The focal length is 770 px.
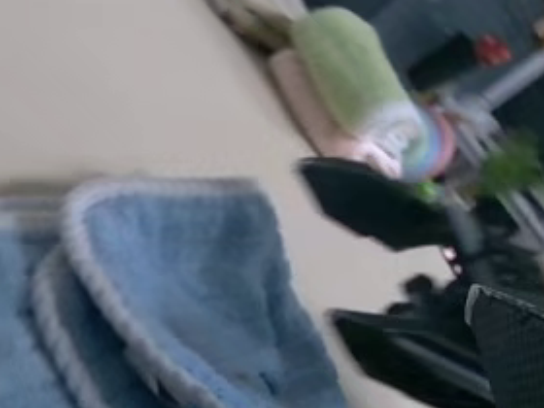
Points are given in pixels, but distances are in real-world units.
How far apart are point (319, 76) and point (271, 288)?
1.243 ft

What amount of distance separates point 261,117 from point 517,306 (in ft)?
1.709

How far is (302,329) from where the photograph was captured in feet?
1.111

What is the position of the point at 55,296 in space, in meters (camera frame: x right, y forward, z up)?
(-0.063, 0.219, -0.027)

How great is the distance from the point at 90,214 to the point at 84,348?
2.00 inches

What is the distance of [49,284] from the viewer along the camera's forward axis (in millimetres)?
220

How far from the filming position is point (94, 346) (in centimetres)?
21.9

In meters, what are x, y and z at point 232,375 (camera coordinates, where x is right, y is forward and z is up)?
(-0.014, 0.274, -0.062)

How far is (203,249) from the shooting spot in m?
0.317

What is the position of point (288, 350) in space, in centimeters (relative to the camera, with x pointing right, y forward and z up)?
(0.6, 32.5, -6.2)

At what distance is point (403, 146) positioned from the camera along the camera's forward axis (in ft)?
2.502

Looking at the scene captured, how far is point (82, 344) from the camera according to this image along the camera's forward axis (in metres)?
0.216

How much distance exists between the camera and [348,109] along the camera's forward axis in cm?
67.2

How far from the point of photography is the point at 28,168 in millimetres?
277

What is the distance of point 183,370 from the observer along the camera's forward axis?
0.709 feet
